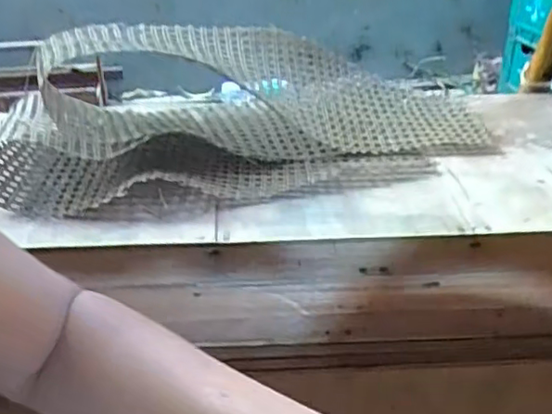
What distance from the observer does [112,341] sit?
33.1cm

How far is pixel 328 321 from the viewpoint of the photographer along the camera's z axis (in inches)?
29.44

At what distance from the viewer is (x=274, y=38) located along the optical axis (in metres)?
0.929

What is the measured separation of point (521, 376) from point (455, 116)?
0.377 metres

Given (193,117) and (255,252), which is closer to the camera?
(255,252)

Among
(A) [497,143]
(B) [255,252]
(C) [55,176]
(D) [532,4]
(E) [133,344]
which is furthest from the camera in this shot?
(D) [532,4]

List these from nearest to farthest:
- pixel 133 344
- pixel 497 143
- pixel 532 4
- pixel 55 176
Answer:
1. pixel 133 344
2. pixel 55 176
3. pixel 497 143
4. pixel 532 4

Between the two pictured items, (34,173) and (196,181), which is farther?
(34,173)

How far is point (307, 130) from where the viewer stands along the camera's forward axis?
32.68 inches

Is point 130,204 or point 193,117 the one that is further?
point 193,117

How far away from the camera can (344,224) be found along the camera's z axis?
69.3 cm

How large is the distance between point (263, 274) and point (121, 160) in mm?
253

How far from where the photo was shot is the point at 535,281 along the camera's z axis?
0.723 m

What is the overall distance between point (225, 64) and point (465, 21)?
155.0cm

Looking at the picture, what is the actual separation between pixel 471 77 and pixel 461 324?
1700mm

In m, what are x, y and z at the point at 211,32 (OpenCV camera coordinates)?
(-0.097, -0.261, 0.900)

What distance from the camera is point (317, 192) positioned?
745mm

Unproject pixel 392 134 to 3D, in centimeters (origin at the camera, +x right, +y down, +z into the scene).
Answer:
(16.4, -10.2, 85.5)

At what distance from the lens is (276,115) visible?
2.935ft

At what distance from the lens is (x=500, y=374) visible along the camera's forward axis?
755mm

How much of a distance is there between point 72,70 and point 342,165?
1.433 meters

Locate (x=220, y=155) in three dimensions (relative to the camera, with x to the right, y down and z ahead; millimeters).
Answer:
(-72, -67, 779)

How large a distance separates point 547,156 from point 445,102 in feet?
0.576
